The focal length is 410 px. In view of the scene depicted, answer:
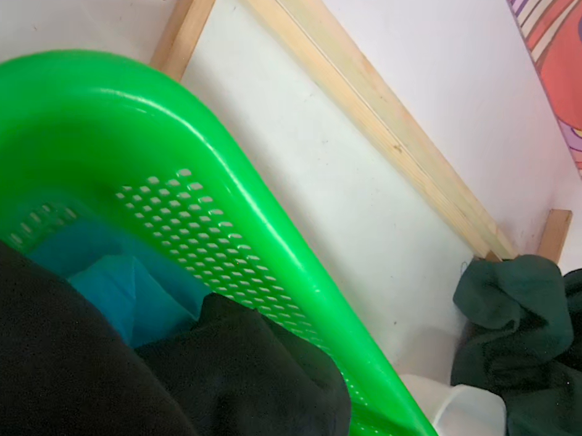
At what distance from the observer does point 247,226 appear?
0.574 feet

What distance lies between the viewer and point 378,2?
14.28 inches

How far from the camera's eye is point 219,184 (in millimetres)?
164

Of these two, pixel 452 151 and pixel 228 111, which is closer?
pixel 228 111

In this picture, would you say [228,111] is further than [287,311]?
Yes

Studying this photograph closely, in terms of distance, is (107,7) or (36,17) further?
(107,7)

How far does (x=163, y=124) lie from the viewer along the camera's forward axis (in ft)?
0.476

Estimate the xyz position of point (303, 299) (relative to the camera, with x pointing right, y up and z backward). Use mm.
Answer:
(4, -37, -201)

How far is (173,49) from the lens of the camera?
0.215m

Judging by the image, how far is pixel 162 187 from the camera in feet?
0.590

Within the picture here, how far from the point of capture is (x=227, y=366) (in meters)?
0.159

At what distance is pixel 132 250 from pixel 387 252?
0.853ft

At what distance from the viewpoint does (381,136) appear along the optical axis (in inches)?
13.94

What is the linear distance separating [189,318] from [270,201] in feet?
0.197

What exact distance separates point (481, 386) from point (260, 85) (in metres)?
0.429

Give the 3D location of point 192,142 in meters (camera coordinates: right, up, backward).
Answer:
(-0.038, 0.026, -0.152)

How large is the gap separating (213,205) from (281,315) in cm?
8.3

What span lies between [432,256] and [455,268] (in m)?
0.053

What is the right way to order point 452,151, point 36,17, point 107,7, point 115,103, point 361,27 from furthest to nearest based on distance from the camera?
point 452,151 > point 361,27 > point 107,7 > point 36,17 > point 115,103

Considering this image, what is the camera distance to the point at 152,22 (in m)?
0.226

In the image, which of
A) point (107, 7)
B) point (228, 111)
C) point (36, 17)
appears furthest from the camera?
point (228, 111)

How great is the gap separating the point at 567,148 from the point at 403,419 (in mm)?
562

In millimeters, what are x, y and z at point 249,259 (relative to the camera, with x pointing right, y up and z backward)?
(-21, -19, -193)
